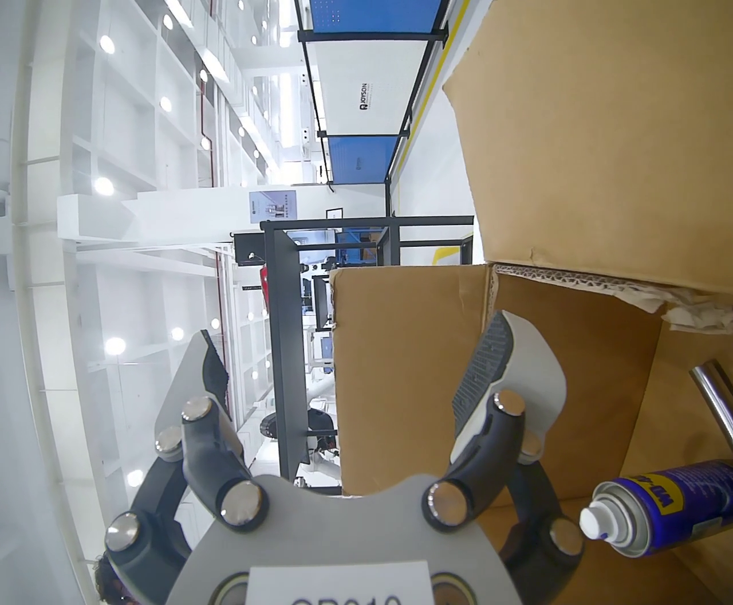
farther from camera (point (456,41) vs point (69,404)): point (69,404)
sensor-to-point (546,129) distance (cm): 10.3
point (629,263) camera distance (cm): 8.7
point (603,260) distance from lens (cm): 9.7
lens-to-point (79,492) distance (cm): 303.8
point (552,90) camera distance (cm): 9.2
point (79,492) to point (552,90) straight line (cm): 494.6
